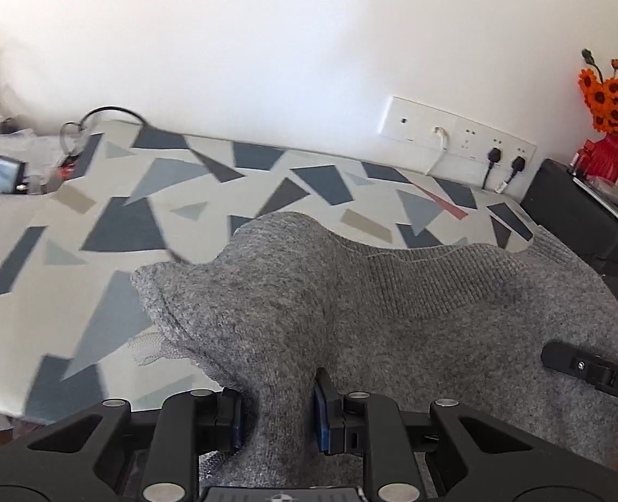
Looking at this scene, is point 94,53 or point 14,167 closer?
point 14,167

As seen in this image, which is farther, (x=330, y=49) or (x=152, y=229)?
(x=330, y=49)

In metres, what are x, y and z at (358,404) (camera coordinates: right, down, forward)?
(0.014, 0.041, 0.103)

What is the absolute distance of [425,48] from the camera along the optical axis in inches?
27.65

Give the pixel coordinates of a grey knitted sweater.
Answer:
(413, 298)

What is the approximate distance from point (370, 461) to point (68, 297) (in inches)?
15.35

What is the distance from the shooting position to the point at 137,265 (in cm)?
42.8

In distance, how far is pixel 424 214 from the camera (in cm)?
70.8

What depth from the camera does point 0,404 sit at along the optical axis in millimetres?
242

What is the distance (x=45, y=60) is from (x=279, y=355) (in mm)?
780

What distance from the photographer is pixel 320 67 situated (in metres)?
0.705

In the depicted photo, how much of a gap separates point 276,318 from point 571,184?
2.943 ft

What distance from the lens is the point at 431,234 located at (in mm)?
657

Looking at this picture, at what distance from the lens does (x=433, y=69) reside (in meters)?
0.730

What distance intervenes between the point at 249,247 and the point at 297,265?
2.1 centimetres

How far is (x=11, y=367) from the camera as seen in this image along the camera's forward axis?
0.272m

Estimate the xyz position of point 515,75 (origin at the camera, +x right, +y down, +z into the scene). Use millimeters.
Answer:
(464, -394, 749)
